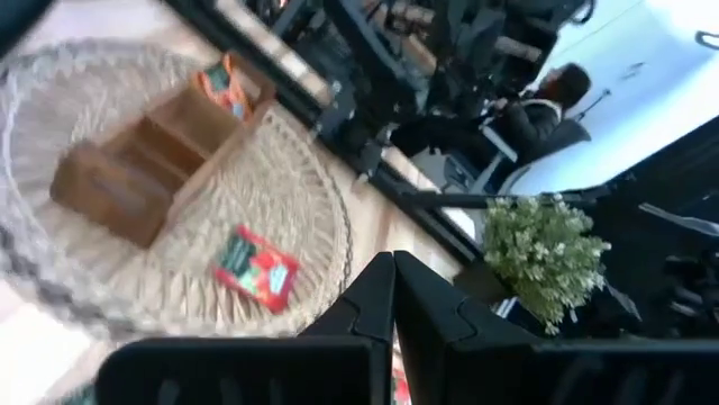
[INFO] the red sachet @ <255, 270> axial distance ahead of gripper: 20.9 centimeters
[INFO] required lateral move for the red sachet @ <255, 270>: left
[INFO] hand-cam up/down offset from the tool axis to the red sachet @ <255, 270>: 12.1 centimeters down
